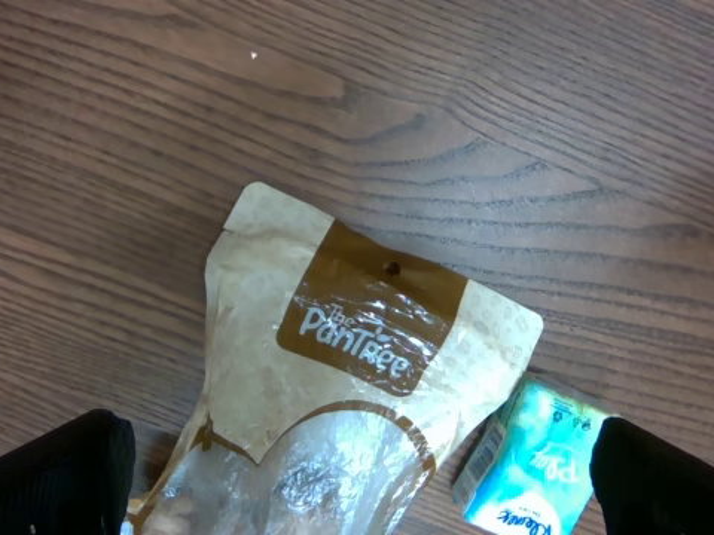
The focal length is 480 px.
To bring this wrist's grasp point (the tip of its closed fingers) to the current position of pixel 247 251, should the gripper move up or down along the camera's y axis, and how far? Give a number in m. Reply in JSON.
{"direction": "up", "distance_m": 0.041}

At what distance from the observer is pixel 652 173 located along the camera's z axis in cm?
23.2

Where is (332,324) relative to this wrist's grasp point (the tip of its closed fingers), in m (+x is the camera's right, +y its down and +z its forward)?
(-0.010, -0.009, 0.118)

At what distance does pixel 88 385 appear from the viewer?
24.1cm

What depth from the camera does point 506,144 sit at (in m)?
0.23

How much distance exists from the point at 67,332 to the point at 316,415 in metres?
0.13

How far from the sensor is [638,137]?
0.754 ft

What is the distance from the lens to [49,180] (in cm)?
22.9

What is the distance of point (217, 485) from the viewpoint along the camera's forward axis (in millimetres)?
212

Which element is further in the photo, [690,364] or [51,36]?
[690,364]

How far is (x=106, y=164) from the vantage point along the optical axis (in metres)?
0.23

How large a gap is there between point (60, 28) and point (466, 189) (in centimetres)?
20.3

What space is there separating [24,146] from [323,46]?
14.9 centimetres

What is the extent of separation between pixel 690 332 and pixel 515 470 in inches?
4.56

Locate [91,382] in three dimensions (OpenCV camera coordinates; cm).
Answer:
(-13.3, 5.8, 24.1)

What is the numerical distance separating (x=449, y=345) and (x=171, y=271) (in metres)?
0.14

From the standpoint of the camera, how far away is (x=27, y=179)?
22.9 cm

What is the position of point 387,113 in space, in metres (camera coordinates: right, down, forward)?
(0.014, -0.072, 0.227)

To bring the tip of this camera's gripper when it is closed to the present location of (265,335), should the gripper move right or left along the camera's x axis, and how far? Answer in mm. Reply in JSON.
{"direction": "left", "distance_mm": 38}

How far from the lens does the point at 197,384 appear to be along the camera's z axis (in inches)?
9.52

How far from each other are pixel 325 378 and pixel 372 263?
0.06 meters

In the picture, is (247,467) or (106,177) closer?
(247,467)

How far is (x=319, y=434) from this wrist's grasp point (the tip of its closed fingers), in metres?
0.13

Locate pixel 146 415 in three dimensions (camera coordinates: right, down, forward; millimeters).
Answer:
(-106, 75, 243)
